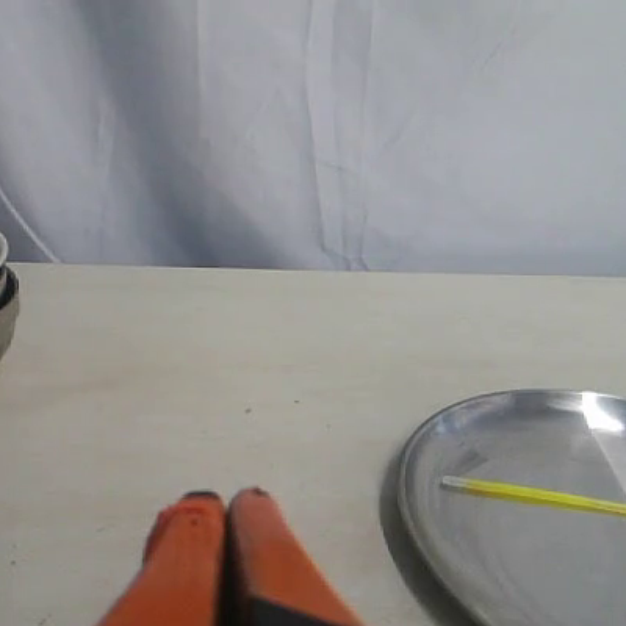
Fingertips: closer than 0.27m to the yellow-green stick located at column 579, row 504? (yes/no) No.
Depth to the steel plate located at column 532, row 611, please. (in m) 0.369
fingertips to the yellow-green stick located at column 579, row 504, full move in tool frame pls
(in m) right by 0.203, down by 0.169 and forward by 0.278
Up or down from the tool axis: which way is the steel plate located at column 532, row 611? down
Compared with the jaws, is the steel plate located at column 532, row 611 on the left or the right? right
